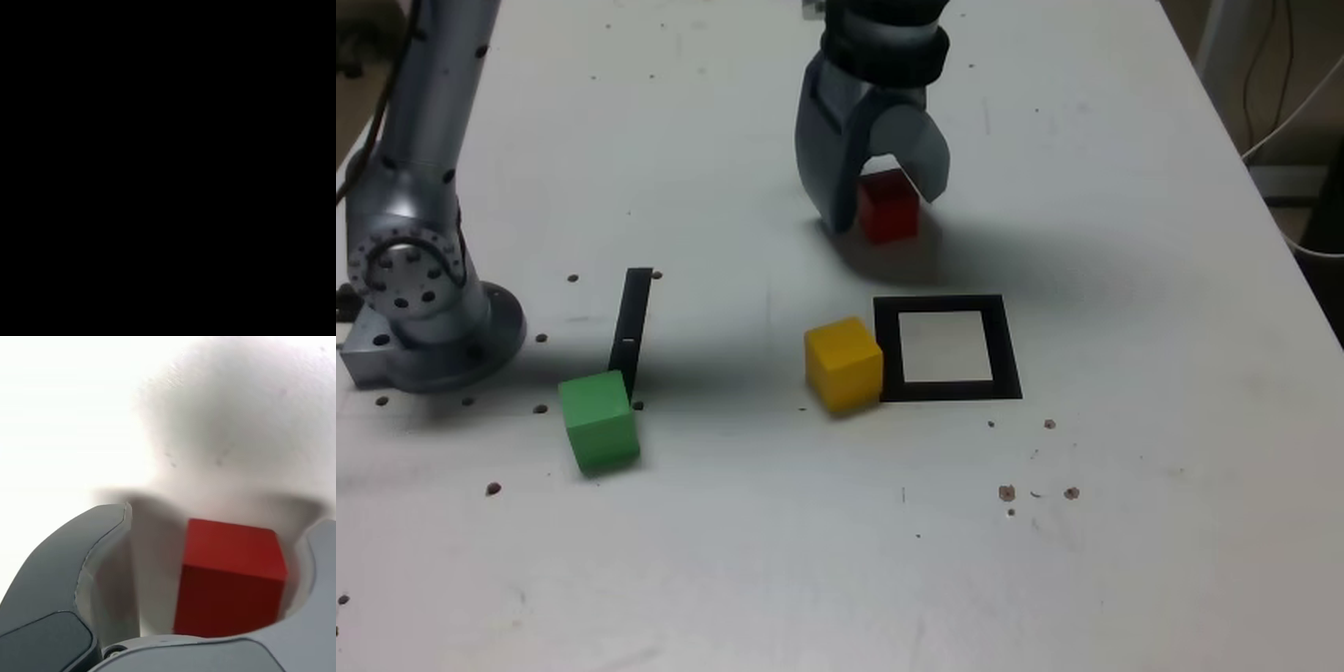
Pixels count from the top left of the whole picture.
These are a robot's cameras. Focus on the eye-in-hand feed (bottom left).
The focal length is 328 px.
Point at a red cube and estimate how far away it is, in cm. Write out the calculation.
Pixel: (231, 578)
Endpoints: (181, 575), (284, 589)
Span in pixels = sqrt((284 - 181)**2 + (589 - 575)**2) = 104 px
True span ~ 3.7 cm
Distance from the camera = focal length * true span / span in pixels = 328 * 3.7 / 104 = 11.7 cm
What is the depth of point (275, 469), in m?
0.14
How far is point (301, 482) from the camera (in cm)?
13.8
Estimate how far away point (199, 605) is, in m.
0.12
